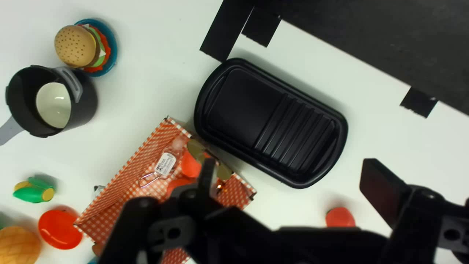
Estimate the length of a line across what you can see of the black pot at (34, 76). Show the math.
True span ≈ 11.4 cm
Opposite edges: (38, 65), (51, 135)
Span in the image = √((51 − 38)² + (135 − 65)²) = 71 px
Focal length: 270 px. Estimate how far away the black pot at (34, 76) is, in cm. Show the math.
Distance = focal length × true span / span in the image = 270 × 11.4 / 71 = 43.4 cm
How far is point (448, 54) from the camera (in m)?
1.127
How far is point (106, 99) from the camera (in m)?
0.506
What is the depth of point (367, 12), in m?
1.121
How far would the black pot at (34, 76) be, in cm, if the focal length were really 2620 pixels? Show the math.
Distance = focal length × true span / span in the image = 2620 × 11.4 / 71 = 420.7 cm
